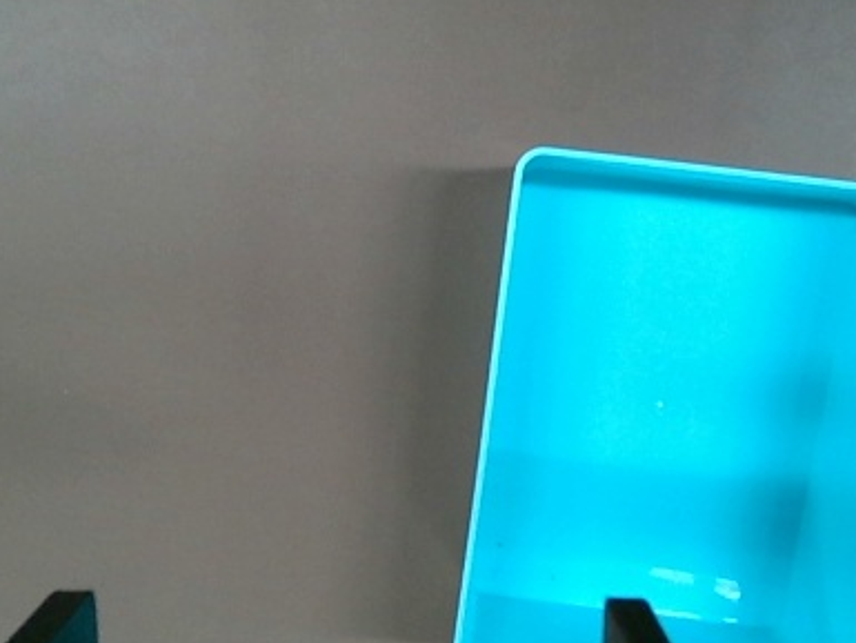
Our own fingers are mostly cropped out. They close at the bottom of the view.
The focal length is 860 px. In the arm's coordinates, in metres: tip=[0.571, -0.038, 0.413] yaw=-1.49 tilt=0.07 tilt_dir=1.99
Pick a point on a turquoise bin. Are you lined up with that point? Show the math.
Turquoise bin: pixel (717, 339)
Going straight down, the gripper lands at: (433, 307)
Gap right in the picture ≈ 0.179 m
Gap up in the picture ≈ -0.021 m
Picture right, in the arm's axes = (cos(yaw), sin(yaw)) = (cos(-1.49), sin(-1.49)) = (0.081, -0.997)
Picture up, in the arm's axes = (-sin(yaw), cos(yaw)) = (0.997, 0.081)
Move = gap right × picture right + gap up × picture up = 0.179 × (0.081, -0.997) + (-0.021) × (0.997, 0.081) = (-0.006, -0.180) m
New position = tip + move = (0.571, -0.038) + (-0.006, -0.180) = (0.565, -0.218) m
Distance to move = √((-0.006)² + (-0.180)²) = 0.180 m
Lined up (within 0.02 m)? 0.180 ≥ 0.02, so no
